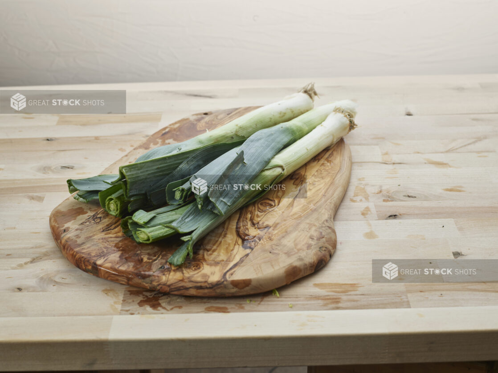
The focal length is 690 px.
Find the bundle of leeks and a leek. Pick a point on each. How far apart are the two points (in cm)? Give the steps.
Bundle of leeks: at (215, 165), depth ~ 79.1 cm
Leek: at (179, 158), depth ~ 80.7 cm
Gap across the image ~ 4.4 cm
Depth gap = 80.7 - 79.1 = 1.6 cm
Straight-line distance = sqrt(gap across the image**2 + depth gap**2) = sqrt(4.4**2 + 1.6**2) = 4.7 cm
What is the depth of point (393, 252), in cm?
78.6
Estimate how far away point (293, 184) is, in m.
0.876
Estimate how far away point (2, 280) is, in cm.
75.8
